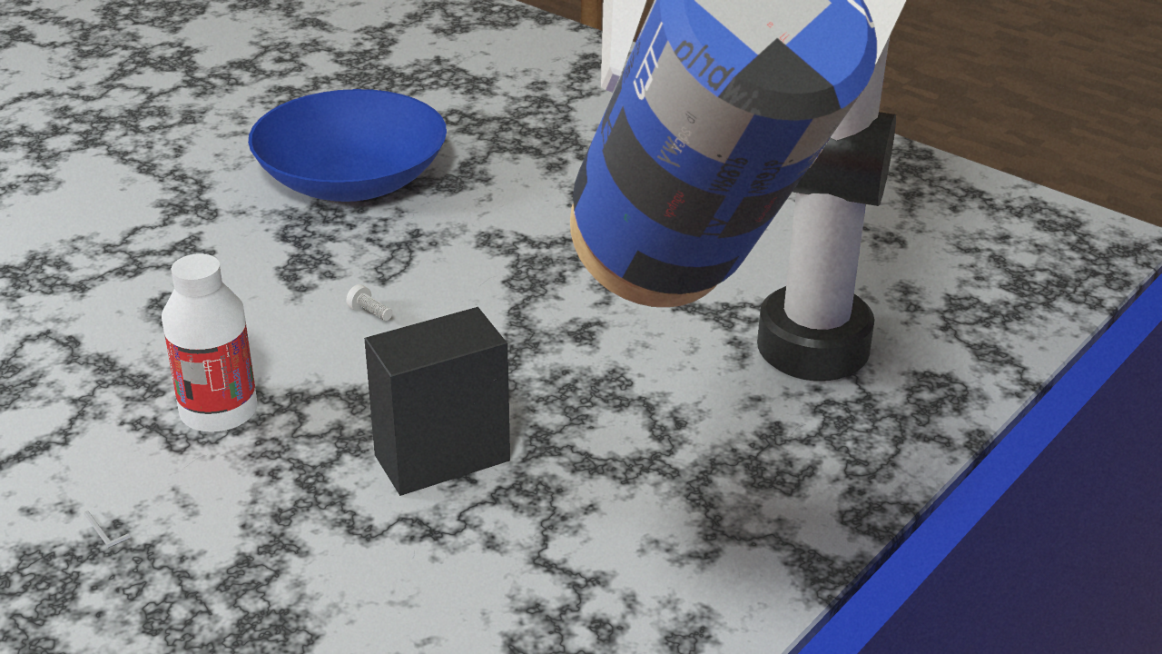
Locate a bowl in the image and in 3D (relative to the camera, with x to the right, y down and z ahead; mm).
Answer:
(348,143), at (-202, -160, 1316)

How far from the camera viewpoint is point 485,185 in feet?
4.175

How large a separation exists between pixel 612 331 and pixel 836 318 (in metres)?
0.164

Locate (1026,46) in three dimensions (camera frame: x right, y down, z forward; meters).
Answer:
(0.875, -0.551, 2.978)

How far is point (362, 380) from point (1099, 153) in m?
1.919

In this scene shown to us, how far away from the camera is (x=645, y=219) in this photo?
54.4 cm

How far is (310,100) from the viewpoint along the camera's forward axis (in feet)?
4.304

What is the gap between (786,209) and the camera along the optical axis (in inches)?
49.04

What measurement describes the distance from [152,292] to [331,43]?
0.450 meters

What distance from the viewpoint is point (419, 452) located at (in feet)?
3.085

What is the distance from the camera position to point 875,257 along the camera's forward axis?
1187 millimetres

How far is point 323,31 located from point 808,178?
2.330 ft

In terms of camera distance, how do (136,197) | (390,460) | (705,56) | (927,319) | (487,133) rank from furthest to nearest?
(487,133) > (136,197) > (927,319) > (390,460) > (705,56)

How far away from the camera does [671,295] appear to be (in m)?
0.592

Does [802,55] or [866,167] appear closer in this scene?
[802,55]

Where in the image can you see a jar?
(713,137)

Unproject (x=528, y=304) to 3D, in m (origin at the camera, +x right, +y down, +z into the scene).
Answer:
(-0.039, -0.017, 1.128)

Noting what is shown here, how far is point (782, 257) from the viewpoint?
1185 mm

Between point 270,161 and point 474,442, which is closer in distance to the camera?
point 474,442
